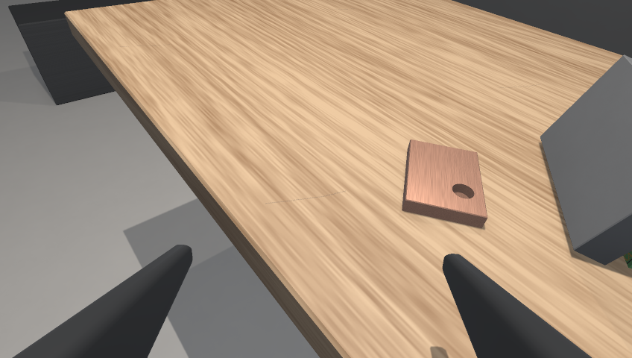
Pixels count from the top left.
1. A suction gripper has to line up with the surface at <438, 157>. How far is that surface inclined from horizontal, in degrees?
0°
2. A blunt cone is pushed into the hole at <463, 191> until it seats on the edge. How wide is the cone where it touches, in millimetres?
14 millimetres
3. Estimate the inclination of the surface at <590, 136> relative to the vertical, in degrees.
15°
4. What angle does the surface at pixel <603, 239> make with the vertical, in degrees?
0°
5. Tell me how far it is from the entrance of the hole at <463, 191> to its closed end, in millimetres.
7 millimetres
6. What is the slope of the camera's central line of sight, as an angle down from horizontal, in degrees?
42°
